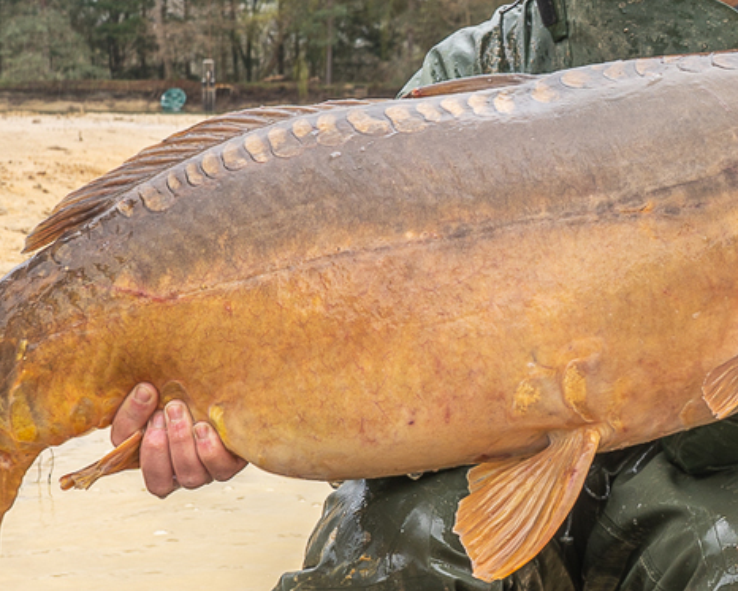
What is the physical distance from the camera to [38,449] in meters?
2.07

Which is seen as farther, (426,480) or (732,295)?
(426,480)

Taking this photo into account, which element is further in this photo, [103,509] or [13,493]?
[103,509]

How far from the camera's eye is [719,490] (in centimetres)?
239

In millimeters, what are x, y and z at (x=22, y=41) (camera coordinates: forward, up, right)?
(40681, 8501, -11521)

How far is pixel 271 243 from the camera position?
189 cm

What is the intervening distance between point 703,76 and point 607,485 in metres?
1.05

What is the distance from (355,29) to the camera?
39307 millimetres

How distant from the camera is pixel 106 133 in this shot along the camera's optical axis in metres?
16.9

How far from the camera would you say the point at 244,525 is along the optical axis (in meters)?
3.53

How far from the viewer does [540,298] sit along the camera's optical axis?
1.78m

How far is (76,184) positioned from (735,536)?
27.9ft

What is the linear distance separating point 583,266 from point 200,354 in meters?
0.63

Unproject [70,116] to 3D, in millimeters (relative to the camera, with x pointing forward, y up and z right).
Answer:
(26755, 3955, -6535)

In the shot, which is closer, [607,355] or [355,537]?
[607,355]

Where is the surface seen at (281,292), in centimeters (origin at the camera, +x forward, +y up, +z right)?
(189, 1, -14)

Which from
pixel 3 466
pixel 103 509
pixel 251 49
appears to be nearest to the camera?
pixel 3 466

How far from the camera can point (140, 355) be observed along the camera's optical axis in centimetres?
197

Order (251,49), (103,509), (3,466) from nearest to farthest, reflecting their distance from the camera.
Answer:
(3,466), (103,509), (251,49)

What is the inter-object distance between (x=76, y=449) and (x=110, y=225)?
8.13 ft

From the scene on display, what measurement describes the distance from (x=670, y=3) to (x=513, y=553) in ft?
4.20

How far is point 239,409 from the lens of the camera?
195 cm

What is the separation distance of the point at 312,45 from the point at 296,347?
126 ft
